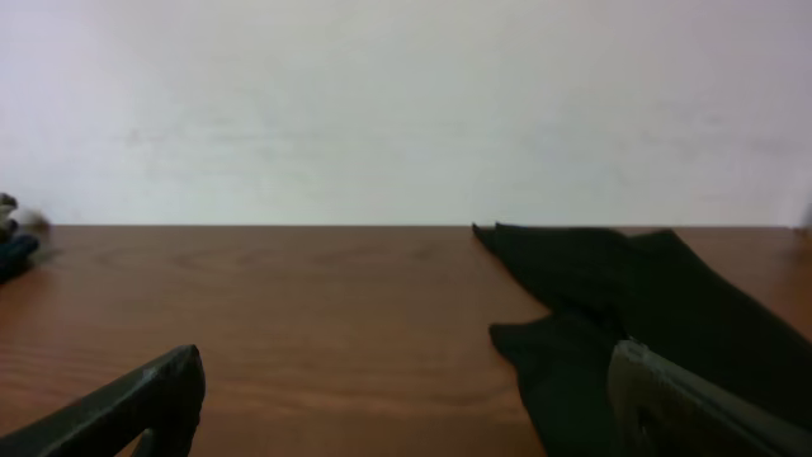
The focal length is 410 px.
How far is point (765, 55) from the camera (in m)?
0.509
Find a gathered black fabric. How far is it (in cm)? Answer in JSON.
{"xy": [632, 286], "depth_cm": 47.1}
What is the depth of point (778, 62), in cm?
51.2
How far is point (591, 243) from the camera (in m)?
0.565
